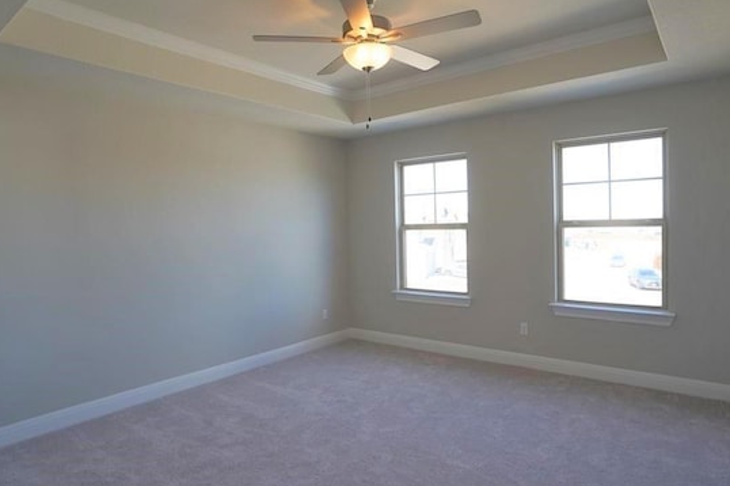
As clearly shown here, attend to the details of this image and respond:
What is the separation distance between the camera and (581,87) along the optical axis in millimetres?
3728

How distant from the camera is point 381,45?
2.63 metres

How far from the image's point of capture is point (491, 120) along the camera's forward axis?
15.1 feet

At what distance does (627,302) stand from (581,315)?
38cm

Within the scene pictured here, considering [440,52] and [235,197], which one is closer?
[440,52]

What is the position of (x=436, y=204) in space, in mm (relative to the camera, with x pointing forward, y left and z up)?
(5156, -759, 413)

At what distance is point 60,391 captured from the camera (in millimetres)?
3362

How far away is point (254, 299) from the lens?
4719mm

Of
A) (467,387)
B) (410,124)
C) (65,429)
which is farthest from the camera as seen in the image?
(410,124)

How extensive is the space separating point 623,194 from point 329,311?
10.5 ft

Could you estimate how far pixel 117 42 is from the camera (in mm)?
3072

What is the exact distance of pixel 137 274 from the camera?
3.81 meters

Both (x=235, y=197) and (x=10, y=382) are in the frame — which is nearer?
(x=10, y=382)

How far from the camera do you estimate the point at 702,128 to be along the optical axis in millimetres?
3588

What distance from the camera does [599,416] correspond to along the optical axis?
3330 millimetres

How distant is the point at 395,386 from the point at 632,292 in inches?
83.2

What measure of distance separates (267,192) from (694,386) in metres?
3.98

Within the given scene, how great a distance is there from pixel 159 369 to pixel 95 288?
0.86m

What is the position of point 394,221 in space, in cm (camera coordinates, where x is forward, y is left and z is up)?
(539, -33, 24)

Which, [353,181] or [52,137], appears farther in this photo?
[353,181]

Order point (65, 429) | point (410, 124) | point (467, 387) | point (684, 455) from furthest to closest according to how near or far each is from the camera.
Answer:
point (410, 124)
point (467, 387)
point (65, 429)
point (684, 455)

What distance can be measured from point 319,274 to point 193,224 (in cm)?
166

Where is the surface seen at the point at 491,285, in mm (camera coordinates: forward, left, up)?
(4709, -1232, -414)
